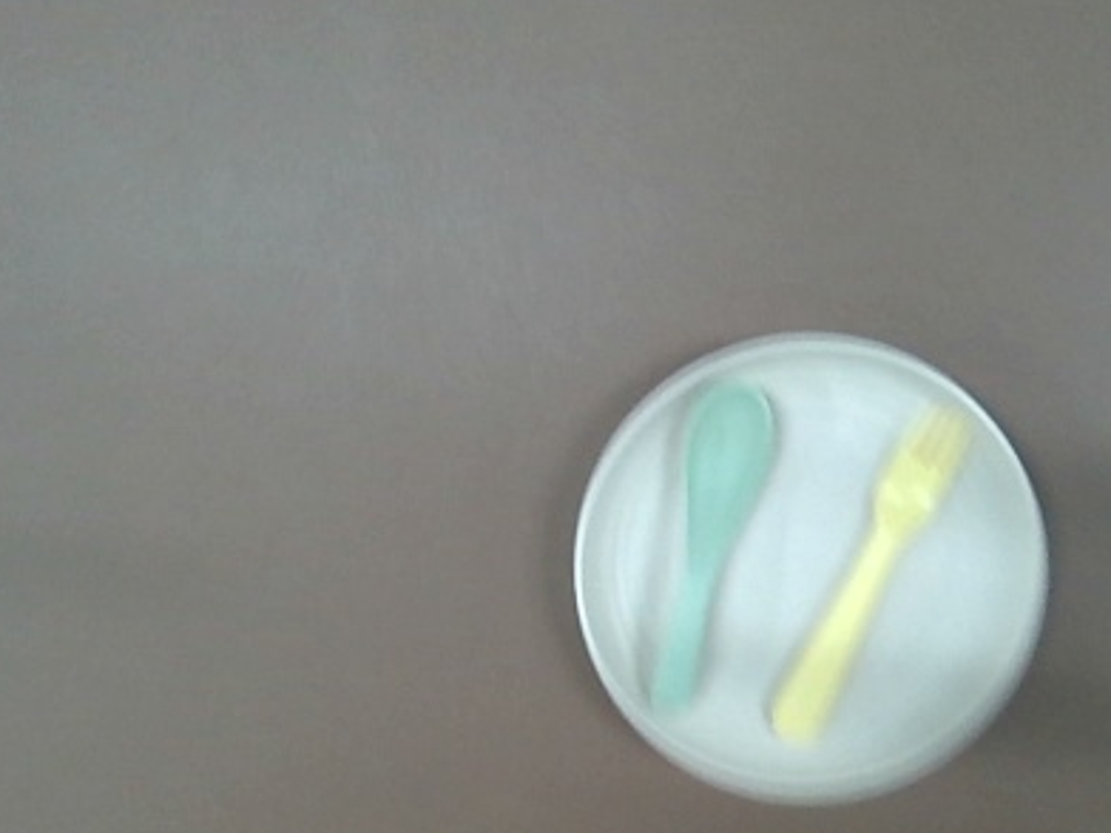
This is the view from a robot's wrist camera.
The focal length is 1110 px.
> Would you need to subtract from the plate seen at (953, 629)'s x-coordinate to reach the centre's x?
Yes
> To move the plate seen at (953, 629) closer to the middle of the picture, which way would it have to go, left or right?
Left
